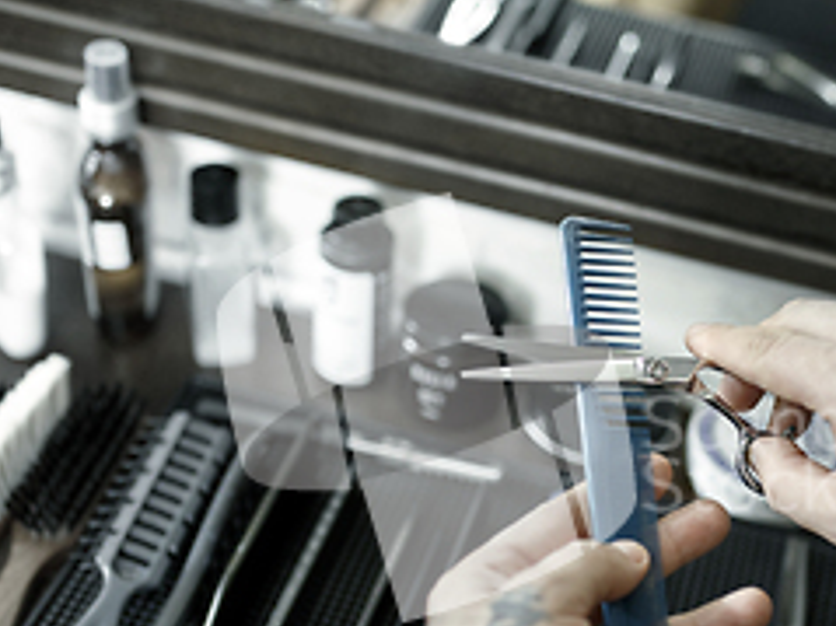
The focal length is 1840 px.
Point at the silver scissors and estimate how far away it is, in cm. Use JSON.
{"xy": [634, 379], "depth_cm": 72.4}
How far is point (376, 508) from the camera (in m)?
0.848
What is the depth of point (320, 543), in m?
0.826
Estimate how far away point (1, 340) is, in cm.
89.9
